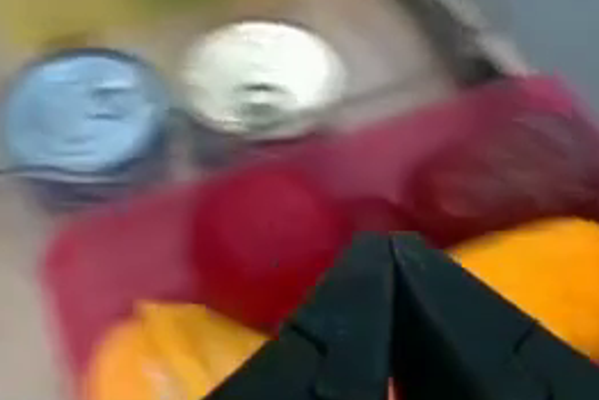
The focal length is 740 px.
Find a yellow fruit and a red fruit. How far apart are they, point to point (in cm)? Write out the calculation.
Yellow fruit: at (561, 266), depth ≈ 27.4 cm
Red fruit: at (273, 229), depth ≈ 28.8 cm
Offset in the image plane ≈ 10.8 cm
Depth offset = 28.8 - 27.4 = 1.4 cm
Total distance = sqrt(offset in the image plane^2 + depth offset^2) = sqrt(10.8^2 + 1.4^2) = 10.9 cm
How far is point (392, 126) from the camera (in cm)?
33.9
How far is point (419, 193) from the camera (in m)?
0.336
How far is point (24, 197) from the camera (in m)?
0.383
